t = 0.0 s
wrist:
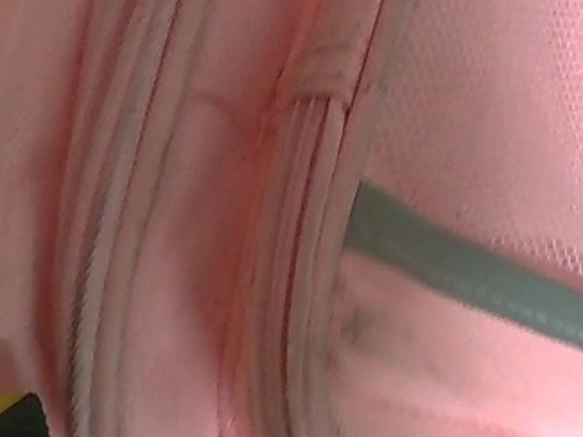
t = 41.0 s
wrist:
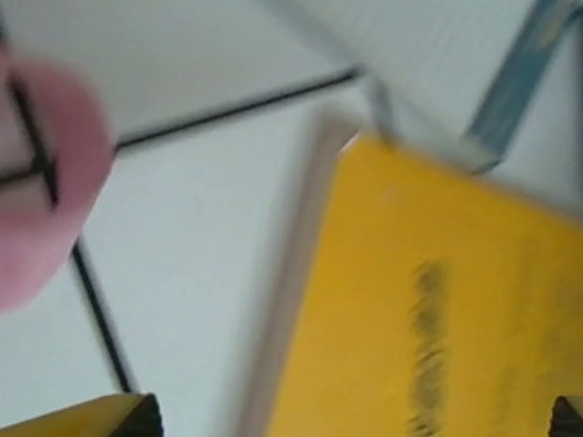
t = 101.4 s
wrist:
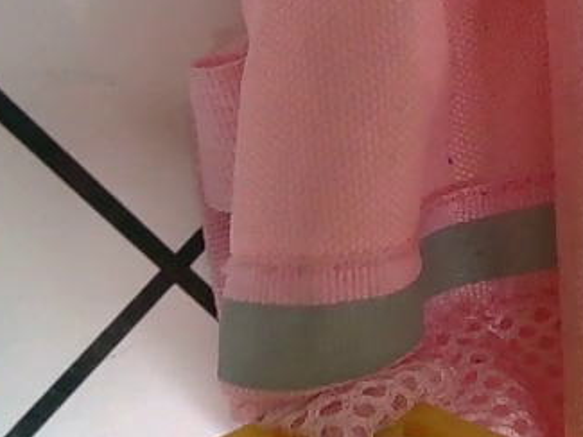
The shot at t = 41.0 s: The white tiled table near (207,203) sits 195 mm from the camera.
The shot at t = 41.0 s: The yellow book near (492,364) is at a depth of 216 mm.
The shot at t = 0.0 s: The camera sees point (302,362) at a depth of 114 mm.
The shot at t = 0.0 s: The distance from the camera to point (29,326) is 110 mm.
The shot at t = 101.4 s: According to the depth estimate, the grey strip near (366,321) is 80 mm from the camera.
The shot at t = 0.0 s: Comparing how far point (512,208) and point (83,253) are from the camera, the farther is point (512,208).
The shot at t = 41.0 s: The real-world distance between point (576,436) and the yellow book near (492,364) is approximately 135 mm.
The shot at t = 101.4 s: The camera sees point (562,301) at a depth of 90 mm.
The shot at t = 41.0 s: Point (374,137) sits 218 mm from the camera.
